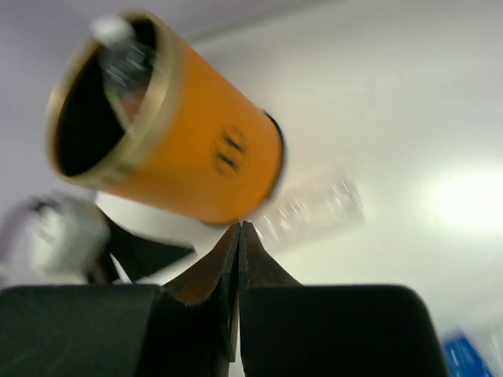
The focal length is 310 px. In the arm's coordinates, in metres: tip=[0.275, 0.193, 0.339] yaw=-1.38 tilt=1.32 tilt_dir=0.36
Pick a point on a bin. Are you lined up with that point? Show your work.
Bin: pixel (197, 150)
Where the gripper would land, going straight down: (380, 285)
Error right in the picture ≈ -0.143 m
Error up in the picture ≈ 0.146 m
Picture right, in the arm's axes = (cos(yaw), sin(yaw)) = (cos(-1.38), sin(-1.38)) = (0.190, -0.982)
Picture up, in the arm's axes = (-sin(yaw), cos(yaw)) = (0.982, 0.190)
Move = error right × picture right + error up × picture up = -0.143 × (0.190, -0.982) + 0.146 × (0.982, 0.190) = (0.116, 0.168) m
New position = tip + move = (0.275, 0.193) + (0.116, 0.168) = (0.391, 0.361) m
Length of the move = √(0.116² + 0.168²) = 0.204 m
Lined up (within 0.02 m)? 0.204 ≥ 0.02, so no
